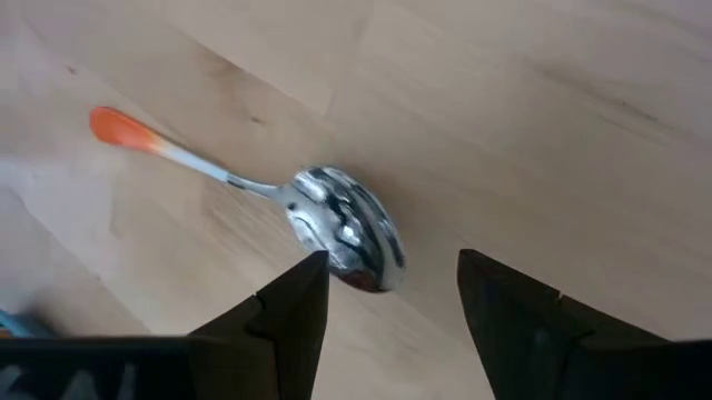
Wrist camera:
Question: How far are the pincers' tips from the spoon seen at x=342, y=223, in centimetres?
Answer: 2.7 centimetres

